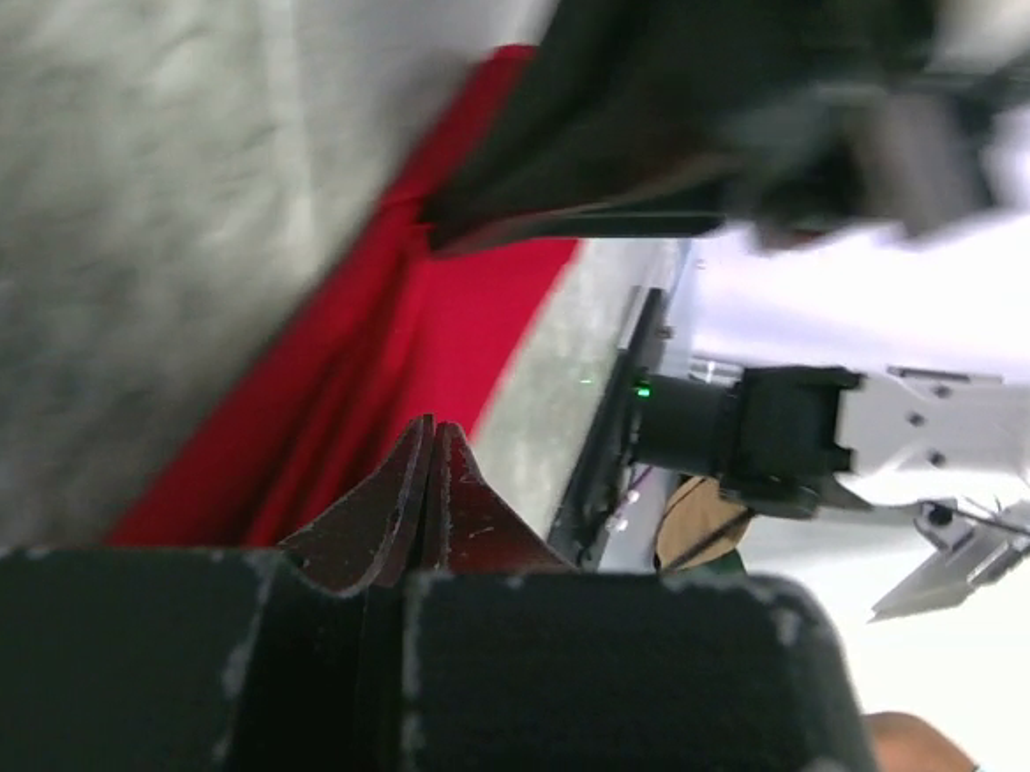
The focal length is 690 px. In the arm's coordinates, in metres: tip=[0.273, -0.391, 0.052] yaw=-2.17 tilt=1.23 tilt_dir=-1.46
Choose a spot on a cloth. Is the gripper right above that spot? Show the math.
Cloth: pixel (404, 335)
Going straight down, the gripper lands at: (339, 418)
Offset right in the image ≈ 0.026 m
Offset up in the image ≈ 0.015 m
Image right, in the arm's axes = (cos(yaw), sin(yaw)) = (cos(-2.17), sin(-2.17)) = (-0.564, -0.826)
Image up, in the arm's axes = (-sin(yaw), cos(yaw)) = (0.826, -0.564)
Move = offset right × image right + offset up × image up = 0.026 × (-0.564, -0.826) + 0.015 × (0.826, -0.564) = (-0.002, -0.030) m
Target = tip + move = (0.273, -0.391) + (-0.002, -0.030) = (0.271, -0.421) m
Distance to move = √((-0.002)² + (-0.030)²) = 0.030 m
Lined up (within 0.02 m)? 0.030 ≥ 0.02, so no
